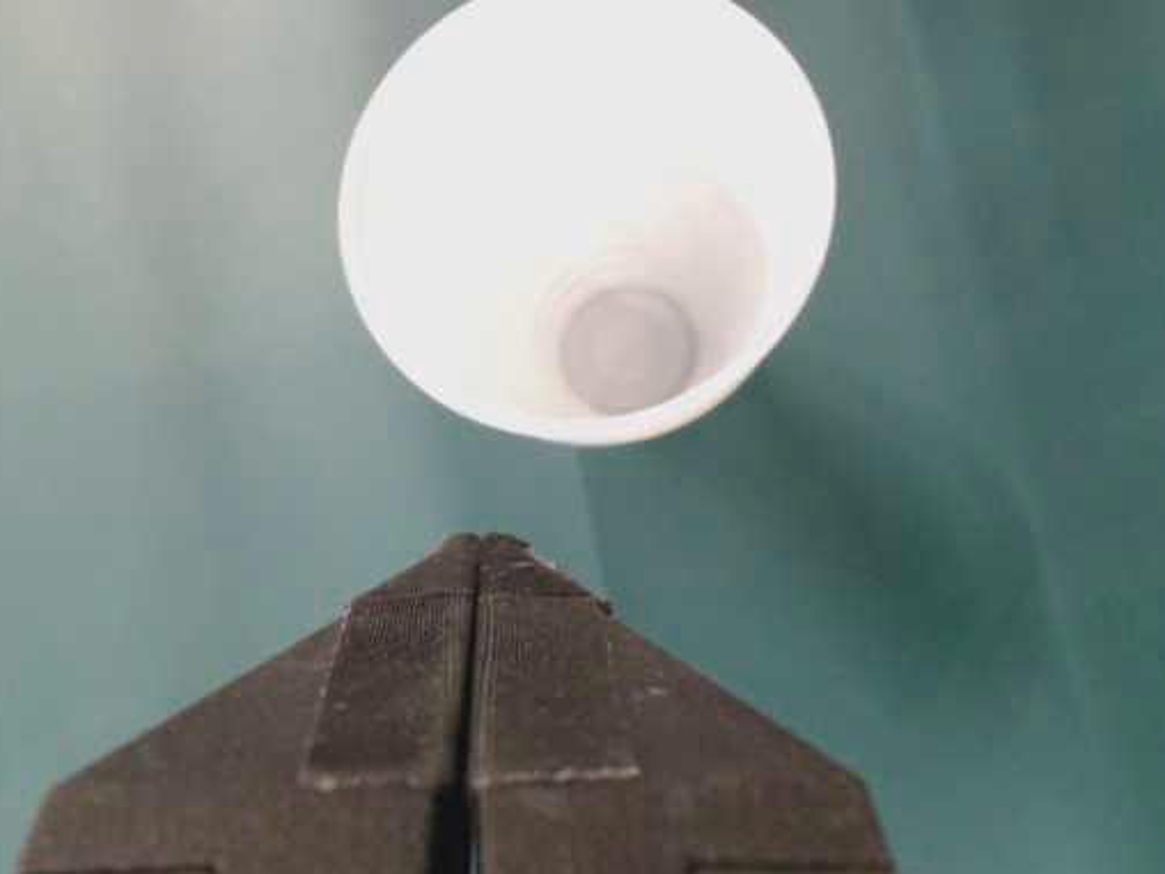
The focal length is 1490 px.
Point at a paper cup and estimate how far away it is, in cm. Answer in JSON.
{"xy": [585, 219], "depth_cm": 29.8}
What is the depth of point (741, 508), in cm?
29.9
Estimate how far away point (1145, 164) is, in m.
0.298
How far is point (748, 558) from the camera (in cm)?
29.7
